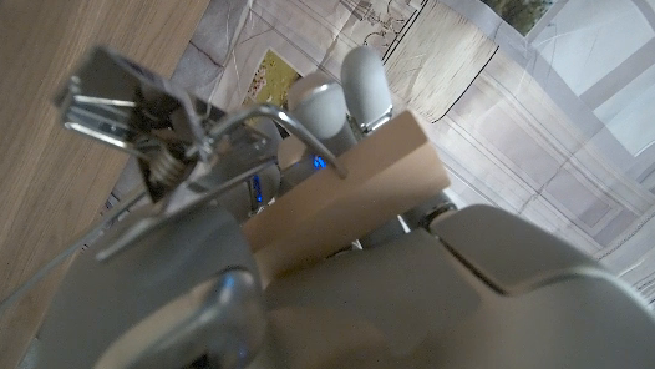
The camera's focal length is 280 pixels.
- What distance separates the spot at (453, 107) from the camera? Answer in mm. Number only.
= 384
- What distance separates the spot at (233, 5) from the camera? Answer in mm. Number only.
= 439
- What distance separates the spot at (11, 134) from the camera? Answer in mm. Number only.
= 301
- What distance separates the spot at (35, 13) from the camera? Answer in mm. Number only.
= 250
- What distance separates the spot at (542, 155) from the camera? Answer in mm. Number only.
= 426
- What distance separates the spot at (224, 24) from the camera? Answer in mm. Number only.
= 448
